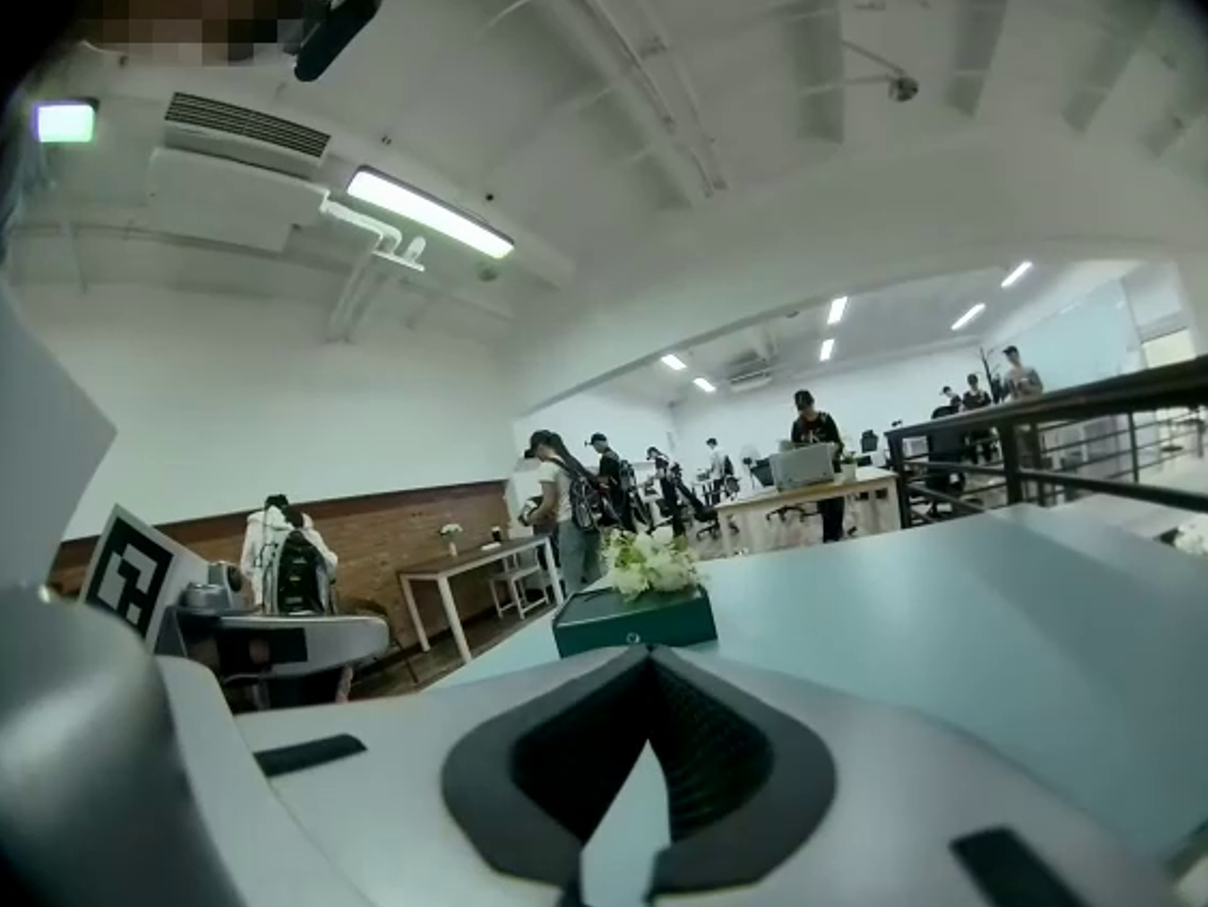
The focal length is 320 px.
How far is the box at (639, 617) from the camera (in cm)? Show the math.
True span: about 23.0 cm
Edges: (553, 625), (709, 611)
Apparent span = sqrt((709 - 553)^2 + (625 - 611)^2) = 157 px
Distance from the camera = focal length * true span / apparent span = 320 * 23.0 / 157 = 46.9 cm
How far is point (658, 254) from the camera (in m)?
2.56
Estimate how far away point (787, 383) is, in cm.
516.8
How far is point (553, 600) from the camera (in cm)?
328.3
